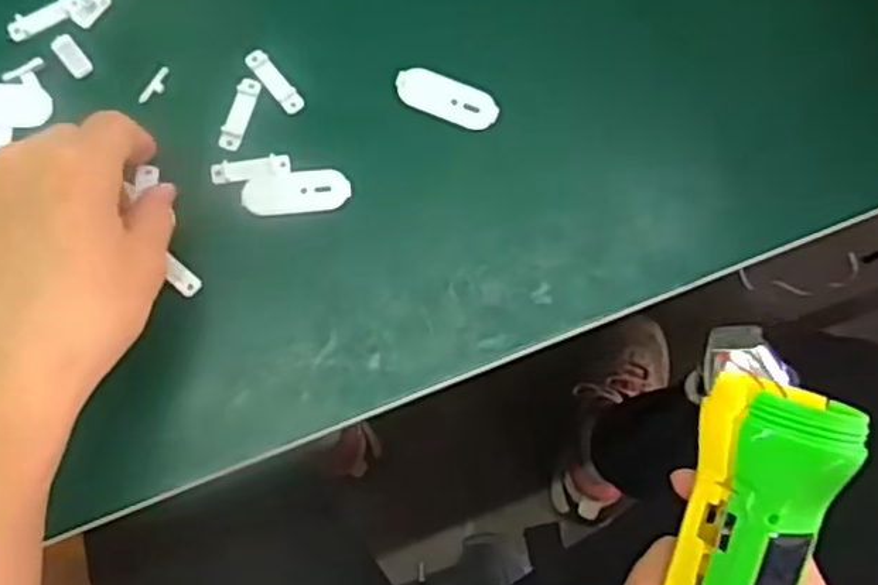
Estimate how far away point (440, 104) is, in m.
0.406
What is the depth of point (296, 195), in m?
0.393
